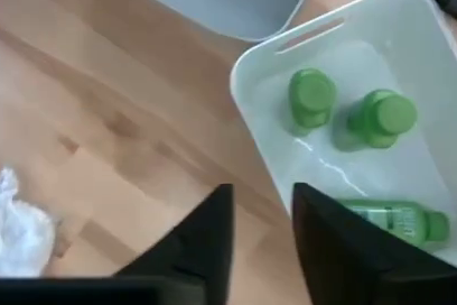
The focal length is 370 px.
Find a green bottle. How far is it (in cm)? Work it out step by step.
Position in the image: (311, 88)
Opposite edges: (312, 68), (312, 129)
Span in the image = 129 - 68 = 61 px
Actual span ≈ 3.7 cm
Distance from the camera = focal length × actual span / span in the image = 370 × 3.7 / 61 = 22.4 cm
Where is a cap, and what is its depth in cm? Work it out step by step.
Position in the image: (436, 220)
Opposite edges: (436, 212), (438, 241)
Span in the image = √((438 - 436)² + (241 - 212)²) = 29 px
Actual span ≈ 2.1 cm
Distance from the camera = focal length × actual span / span in the image = 370 × 2.1 / 29 = 26.8 cm
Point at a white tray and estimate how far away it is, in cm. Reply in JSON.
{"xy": [379, 44], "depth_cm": 29.7}
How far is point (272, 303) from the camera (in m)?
0.298
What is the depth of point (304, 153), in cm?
30.4
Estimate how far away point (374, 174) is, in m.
0.301
